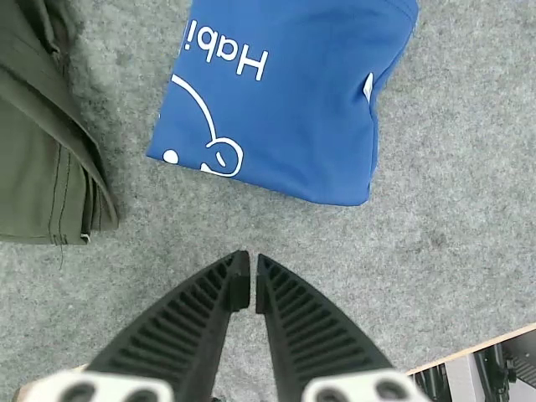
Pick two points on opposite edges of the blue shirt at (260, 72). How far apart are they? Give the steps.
Physical size ≈ 13.4 cm
Endpoints: (180, 51), (374, 103)
Size in pixels = sqrt((374 - 180)^2 + (103 - 51)^2) = 201 px
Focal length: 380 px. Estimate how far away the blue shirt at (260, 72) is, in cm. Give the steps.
Depth = focal length * physical size / size in pixels = 380 * 13.4 / 201 = 25.3 cm
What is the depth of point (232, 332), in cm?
27.9
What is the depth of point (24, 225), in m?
0.249
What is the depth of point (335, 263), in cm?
29.6
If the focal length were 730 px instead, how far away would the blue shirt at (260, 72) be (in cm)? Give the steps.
Depth = focal length * physical size / size in pixels = 730 * 13.4 / 201 = 48.7 cm
